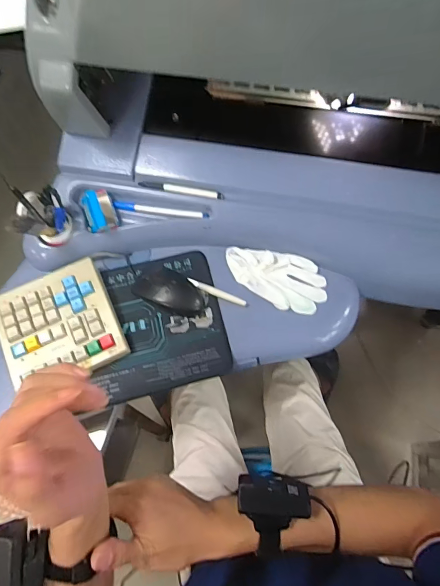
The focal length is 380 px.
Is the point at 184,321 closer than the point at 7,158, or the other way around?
the point at 184,321

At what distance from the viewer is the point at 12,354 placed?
1.696 ft

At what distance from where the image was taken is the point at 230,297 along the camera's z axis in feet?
1.832

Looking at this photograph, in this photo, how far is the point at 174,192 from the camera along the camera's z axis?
1.871 ft

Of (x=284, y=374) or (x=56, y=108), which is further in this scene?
(x=284, y=374)

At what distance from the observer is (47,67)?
0.458m

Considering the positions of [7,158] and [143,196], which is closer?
[143,196]

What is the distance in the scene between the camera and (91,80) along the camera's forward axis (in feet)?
1.802

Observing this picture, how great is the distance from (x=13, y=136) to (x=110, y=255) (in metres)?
0.671

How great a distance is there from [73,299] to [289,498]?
378mm

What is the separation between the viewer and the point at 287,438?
2.324ft

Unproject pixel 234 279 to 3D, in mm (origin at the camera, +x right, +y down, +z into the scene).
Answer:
(23, -20, 579)

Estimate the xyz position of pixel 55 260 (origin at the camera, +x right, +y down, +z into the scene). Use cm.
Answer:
(-26.1, -5.2, 59.6)

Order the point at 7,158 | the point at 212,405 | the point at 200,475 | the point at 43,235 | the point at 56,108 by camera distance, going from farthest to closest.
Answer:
the point at 7,158 → the point at 212,405 → the point at 200,475 → the point at 43,235 → the point at 56,108

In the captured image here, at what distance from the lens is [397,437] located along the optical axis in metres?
1.237

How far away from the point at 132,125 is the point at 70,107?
10.4cm

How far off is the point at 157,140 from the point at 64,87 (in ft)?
0.496

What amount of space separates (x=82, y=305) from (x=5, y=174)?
0.709m

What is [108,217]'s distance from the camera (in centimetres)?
57.9

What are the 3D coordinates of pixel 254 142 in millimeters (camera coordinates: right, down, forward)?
(55, -241, 600)

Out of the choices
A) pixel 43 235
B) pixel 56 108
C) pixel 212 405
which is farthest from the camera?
pixel 212 405

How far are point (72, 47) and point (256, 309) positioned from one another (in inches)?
15.91

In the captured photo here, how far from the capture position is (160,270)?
57.7cm
